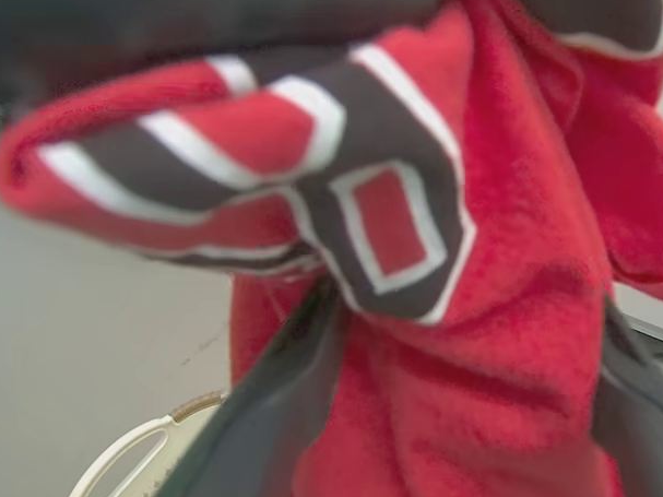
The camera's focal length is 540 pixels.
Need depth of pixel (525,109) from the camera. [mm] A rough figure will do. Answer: 77 mm
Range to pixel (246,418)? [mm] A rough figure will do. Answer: 75 mm
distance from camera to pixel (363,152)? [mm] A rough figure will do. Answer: 60 mm
